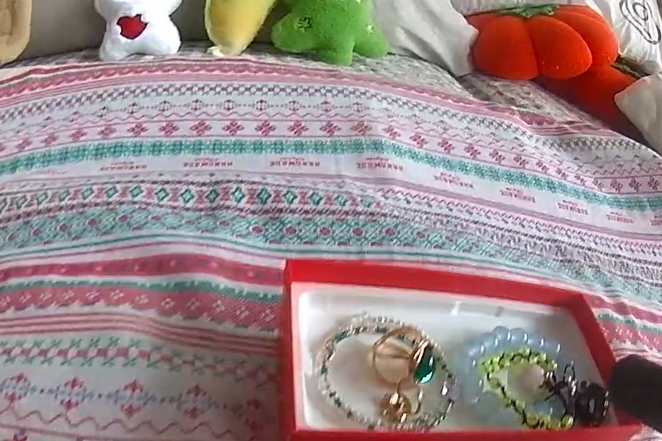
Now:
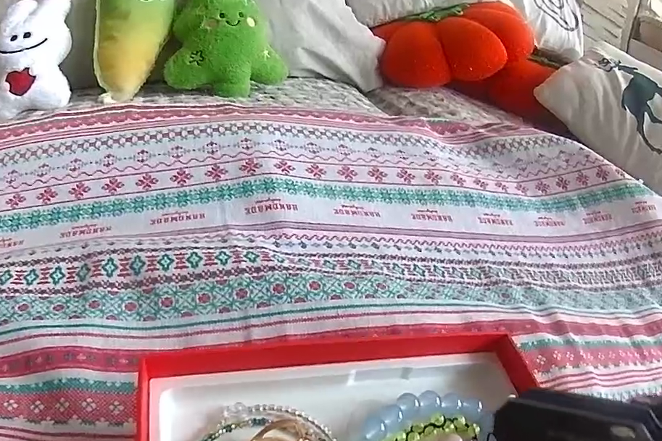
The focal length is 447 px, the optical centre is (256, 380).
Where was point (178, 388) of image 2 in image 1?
[315, 292]
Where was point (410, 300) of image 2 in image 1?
[499, 260]
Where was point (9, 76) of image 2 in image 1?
[121, 20]
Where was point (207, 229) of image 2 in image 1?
[323, 175]
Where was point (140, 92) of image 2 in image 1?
[247, 49]
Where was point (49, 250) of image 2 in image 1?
[177, 174]
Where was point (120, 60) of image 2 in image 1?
[230, 17]
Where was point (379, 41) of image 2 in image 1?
[472, 30]
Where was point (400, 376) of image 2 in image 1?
[494, 314]
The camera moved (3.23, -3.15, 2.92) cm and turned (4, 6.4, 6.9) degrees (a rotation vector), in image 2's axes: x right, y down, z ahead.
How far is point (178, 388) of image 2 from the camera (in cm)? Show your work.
In image 1: (315, 292)
Lens distortion: small
Corrected for the turn = (315, 292) rotated by (-4, -6.4, -6.9) degrees = (256, 321)
Parallax in x = 256 − 178 = 78 px
Pixels from centre = 256 − 256 = 0 px
Depth = (focal length × move right − pixels from centre × move ahead) ÷ parallax = (447 × 3.23 − 0 × 2.92) ÷ 78 = (1443.81 − 0) ÷ 78 = 1443.81 ÷ 78 = 18.5 cm
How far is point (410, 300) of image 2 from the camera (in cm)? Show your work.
In image 1: (499, 260)
Lens distortion: too large to triangulate
Estimated depth ≈ 26.3 cm
